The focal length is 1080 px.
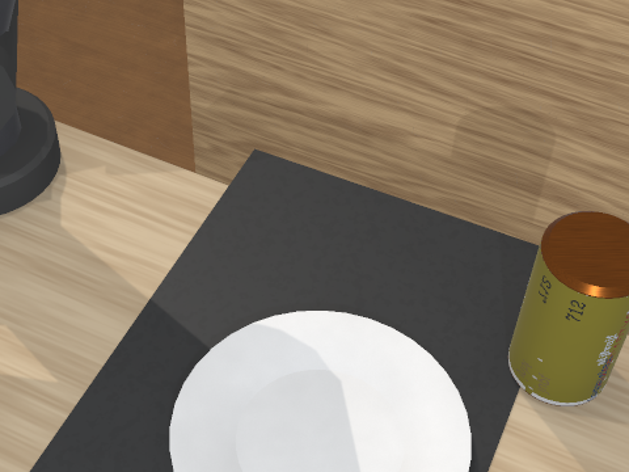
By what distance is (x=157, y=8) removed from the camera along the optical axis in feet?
7.19

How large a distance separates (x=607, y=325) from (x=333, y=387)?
178 millimetres

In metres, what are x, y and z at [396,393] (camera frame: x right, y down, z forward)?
(0.053, 0.101, 0.691)

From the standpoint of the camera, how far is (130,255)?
77.0 cm

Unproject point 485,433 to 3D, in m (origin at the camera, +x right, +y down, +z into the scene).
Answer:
(0.108, 0.125, 0.682)

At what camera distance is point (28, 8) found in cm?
217.9

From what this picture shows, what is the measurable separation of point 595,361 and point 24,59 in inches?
64.97

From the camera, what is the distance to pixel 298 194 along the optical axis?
0.81 meters

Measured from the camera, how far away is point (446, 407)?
67.8 centimetres

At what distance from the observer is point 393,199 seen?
2.665ft

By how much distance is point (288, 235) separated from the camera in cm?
78.5

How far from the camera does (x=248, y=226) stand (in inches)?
31.10

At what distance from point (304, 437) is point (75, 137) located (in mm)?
325

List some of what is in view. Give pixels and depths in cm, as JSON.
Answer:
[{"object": "can", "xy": [579, 306], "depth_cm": 61.6}, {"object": "plate", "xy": [320, 438], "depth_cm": 67.1}]
